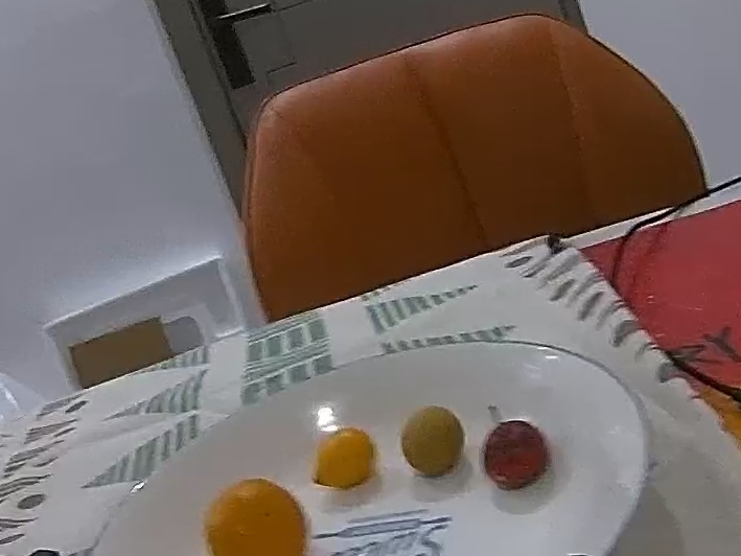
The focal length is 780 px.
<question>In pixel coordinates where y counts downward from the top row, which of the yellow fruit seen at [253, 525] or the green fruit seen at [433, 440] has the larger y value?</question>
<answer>the yellow fruit</answer>
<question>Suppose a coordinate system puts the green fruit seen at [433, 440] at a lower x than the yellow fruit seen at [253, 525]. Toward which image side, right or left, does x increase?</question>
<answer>left</answer>
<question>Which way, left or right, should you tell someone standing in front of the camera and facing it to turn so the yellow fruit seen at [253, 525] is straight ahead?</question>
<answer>right</answer>
